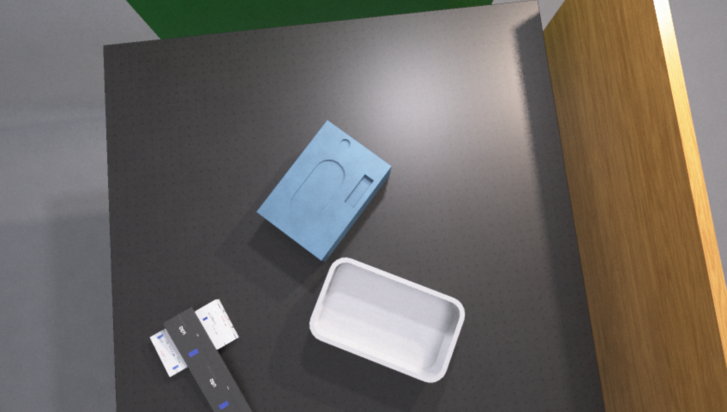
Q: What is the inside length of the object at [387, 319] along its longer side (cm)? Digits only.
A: 21.9
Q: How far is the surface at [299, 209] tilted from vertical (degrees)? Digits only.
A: 90
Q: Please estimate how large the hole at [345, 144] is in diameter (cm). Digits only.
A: 1.8
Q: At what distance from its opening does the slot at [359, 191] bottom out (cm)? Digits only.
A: 0.9
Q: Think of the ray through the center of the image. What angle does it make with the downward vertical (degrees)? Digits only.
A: 8
